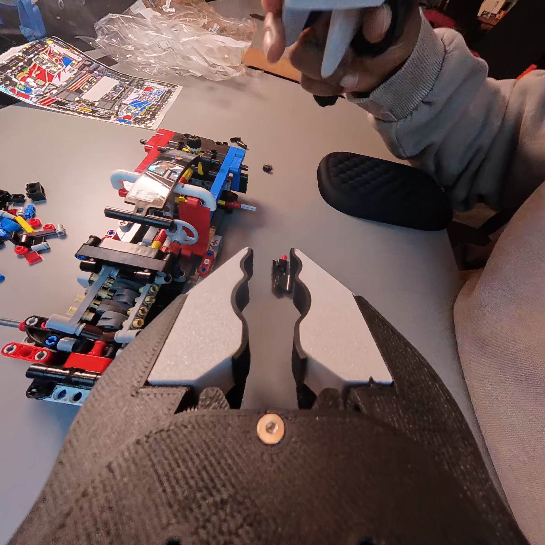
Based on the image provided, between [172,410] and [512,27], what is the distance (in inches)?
59.69

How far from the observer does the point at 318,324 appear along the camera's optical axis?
82 mm

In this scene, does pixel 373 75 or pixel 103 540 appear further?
pixel 373 75

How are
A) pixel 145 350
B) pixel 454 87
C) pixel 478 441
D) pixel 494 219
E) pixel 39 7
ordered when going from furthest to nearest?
pixel 494 219, pixel 39 7, pixel 454 87, pixel 478 441, pixel 145 350

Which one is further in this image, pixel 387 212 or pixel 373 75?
pixel 387 212

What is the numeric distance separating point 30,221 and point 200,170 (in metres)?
0.15

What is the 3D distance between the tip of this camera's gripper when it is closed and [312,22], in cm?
17.2

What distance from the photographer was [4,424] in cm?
12.6

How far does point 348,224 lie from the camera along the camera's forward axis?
0.28m

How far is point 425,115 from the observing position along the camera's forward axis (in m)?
0.24

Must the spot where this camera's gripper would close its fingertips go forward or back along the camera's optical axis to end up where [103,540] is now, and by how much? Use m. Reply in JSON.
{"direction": "back", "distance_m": 0.116}

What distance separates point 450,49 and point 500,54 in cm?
108.8

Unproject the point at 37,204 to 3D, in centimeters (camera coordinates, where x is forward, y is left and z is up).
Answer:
(21.1, 21.7, 6.3)

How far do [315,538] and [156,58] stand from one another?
0.54 meters

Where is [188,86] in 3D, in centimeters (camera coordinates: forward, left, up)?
(40.6, 14.9, 33.0)

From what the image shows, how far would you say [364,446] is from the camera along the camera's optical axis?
47mm

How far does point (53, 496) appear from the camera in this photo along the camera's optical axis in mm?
44

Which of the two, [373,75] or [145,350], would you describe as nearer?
[145,350]

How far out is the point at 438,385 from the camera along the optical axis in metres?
0.06

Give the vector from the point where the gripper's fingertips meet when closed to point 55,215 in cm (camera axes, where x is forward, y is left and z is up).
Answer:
(5.6, 19.8, 3.7)

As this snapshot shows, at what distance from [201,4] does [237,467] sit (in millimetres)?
753

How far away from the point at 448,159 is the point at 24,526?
416 mm

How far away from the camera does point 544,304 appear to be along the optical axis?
0.529 feet

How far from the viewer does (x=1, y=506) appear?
11.0cm

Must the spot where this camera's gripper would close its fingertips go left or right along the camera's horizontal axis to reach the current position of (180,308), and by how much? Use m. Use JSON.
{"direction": "left", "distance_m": 0.035}

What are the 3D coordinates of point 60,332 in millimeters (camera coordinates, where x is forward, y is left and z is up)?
(133, 123, -35)

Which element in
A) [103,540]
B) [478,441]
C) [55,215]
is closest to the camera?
[103,540]
